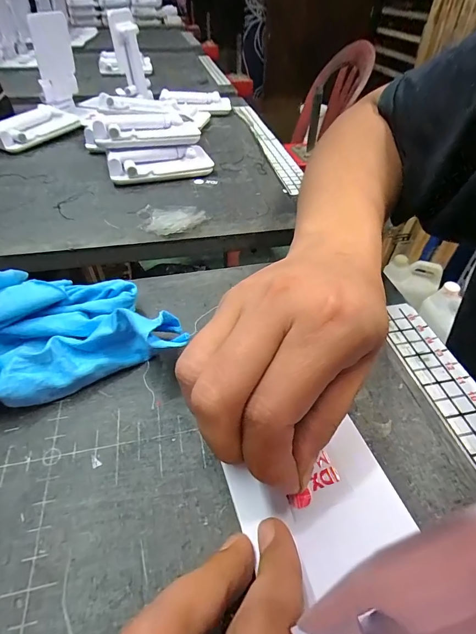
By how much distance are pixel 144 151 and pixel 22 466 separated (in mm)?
316

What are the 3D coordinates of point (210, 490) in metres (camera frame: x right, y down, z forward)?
(-0.012, 0.077, 0.150)

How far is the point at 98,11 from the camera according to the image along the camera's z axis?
1375mm

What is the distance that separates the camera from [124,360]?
191 millimetres

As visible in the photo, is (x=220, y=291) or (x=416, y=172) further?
(x=416, y=172)

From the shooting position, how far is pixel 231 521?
0.142 meters

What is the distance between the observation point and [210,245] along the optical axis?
0.296 metres

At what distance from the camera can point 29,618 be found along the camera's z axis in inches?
4.72

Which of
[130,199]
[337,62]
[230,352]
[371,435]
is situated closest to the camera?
[230,352]

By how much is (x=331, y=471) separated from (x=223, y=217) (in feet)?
0.769

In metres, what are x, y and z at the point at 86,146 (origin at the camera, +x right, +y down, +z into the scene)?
(-0.187, -0.210, 0.417)

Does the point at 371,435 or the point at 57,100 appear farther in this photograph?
the point at 57,100

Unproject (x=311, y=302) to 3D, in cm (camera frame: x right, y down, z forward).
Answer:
(2.8, -0.5, 12.7)

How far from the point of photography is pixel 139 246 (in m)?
0.284

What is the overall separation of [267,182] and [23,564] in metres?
0.360

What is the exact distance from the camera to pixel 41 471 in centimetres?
15.5

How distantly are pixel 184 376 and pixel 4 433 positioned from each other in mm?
107

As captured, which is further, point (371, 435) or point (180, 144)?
point (180, 144)

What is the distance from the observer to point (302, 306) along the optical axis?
12.7 cm

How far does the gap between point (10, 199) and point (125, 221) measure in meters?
0.128

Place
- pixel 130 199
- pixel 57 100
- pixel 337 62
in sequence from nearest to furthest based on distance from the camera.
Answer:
pixel 130 199 → pixel 57 100 → pixel 337 62

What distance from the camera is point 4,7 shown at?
2.756ft

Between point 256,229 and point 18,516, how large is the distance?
249mm
